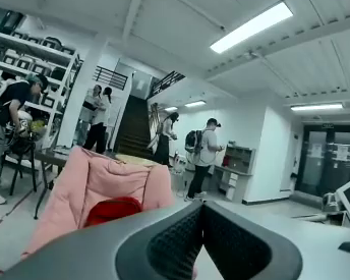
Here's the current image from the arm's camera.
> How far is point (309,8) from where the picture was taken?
104.9 cm.
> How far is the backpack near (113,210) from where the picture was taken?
76.9 cm.
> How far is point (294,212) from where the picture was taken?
296.6 cm.
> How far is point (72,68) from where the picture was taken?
235.8 cm.
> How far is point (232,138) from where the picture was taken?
400.9 cm.
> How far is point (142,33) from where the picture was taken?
277.6 cm.
